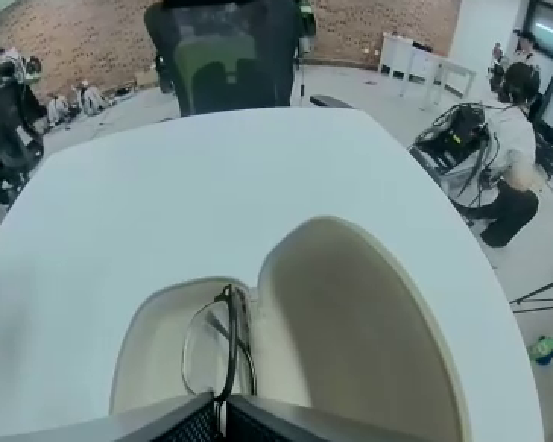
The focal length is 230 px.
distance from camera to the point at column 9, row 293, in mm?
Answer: Around 132 mm
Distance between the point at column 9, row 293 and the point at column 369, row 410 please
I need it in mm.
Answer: Around 348 mm
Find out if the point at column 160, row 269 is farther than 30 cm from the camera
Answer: Nope
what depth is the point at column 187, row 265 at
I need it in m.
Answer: Around 0.177 m
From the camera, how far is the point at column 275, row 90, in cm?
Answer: Around 96.0 cm
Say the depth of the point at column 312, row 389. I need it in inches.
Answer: Around 4.9 in
